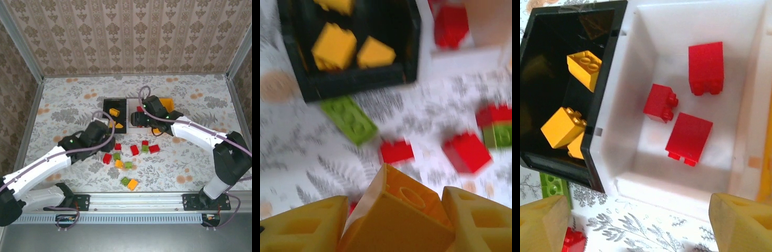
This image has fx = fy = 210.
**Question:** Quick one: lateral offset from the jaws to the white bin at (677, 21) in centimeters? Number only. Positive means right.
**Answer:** +3.6

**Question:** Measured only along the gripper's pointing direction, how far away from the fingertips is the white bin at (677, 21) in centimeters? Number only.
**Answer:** 13.5

